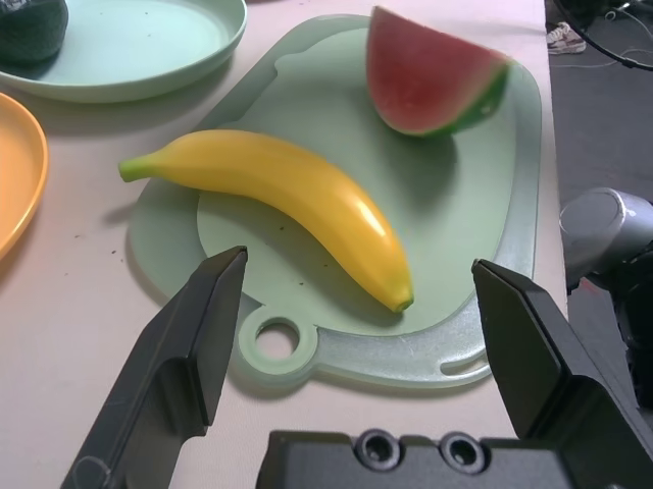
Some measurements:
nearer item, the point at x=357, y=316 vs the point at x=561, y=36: the point at x=357, y=316
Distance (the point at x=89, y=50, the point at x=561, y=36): 2344 mm
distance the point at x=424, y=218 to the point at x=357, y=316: 74 mm
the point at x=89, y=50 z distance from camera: 305 mm
